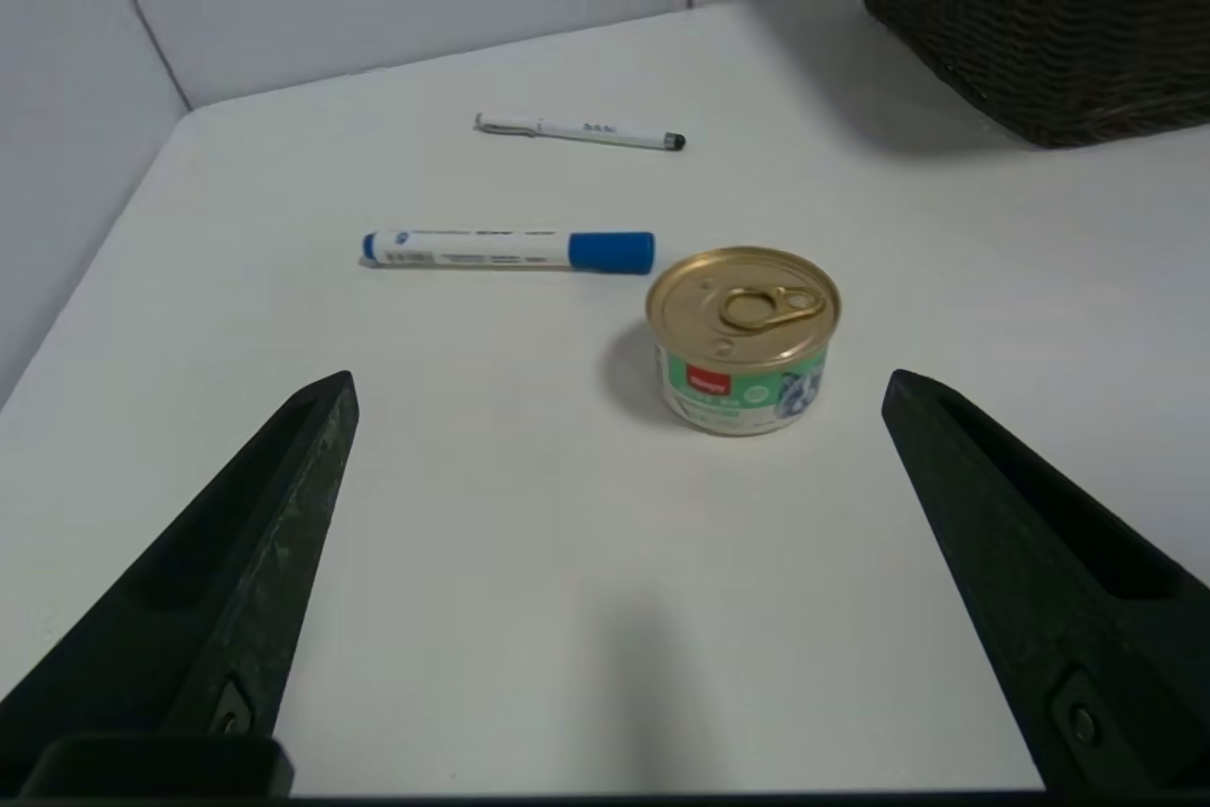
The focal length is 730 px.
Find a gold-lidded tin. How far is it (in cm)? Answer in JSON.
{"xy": [744, 335], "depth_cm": 24.0}
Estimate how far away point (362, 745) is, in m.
0.202
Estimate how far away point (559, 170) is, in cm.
40.4
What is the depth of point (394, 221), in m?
0.393
